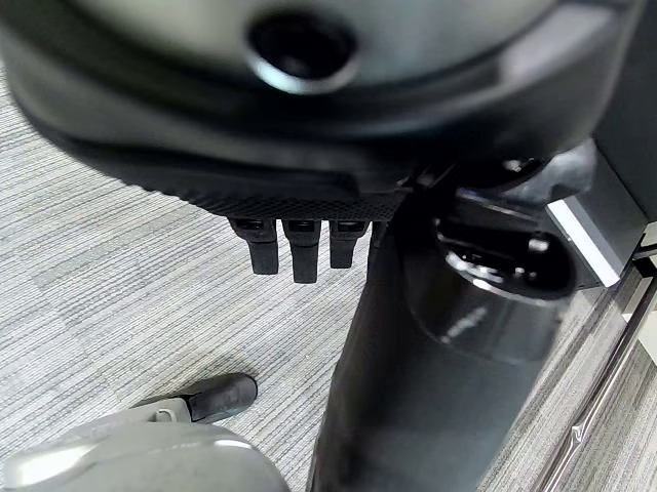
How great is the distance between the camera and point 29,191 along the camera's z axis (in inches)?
21.43

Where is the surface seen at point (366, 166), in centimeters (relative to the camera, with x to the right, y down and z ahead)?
(0.4, -1.7, 5.9)

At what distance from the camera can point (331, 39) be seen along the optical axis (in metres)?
0.043

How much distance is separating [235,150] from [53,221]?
695mm

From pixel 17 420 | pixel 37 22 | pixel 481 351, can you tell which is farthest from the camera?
pixel 17 420

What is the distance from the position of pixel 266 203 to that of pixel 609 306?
4.263ft

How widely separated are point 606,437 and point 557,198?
1218 millimetres

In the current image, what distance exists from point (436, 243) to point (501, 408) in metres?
0.038

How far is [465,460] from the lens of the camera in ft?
0.246

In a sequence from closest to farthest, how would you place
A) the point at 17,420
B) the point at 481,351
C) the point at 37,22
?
the point at 37,22 < the point at 481,351 < the point at 17,420

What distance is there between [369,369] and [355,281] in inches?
25.46

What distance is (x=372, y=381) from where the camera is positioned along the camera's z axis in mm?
78

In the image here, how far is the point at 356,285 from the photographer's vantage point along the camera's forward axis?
0.723 metres

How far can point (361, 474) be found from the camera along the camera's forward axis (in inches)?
3.38

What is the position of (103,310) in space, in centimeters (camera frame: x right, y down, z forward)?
(-41.9, 9.0, 54.1)

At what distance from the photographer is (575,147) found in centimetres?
5.3

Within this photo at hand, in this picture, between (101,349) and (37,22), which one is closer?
(37,22)

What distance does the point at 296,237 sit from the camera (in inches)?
5.30

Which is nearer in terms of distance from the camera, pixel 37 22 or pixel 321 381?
pixel 37 22

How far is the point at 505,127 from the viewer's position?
51 mm

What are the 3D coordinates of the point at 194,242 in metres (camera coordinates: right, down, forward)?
(-0.295, -0.031, 0.615)

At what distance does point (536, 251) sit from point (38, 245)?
28.84 inches

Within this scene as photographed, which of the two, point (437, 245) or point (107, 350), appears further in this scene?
point (107, 350)
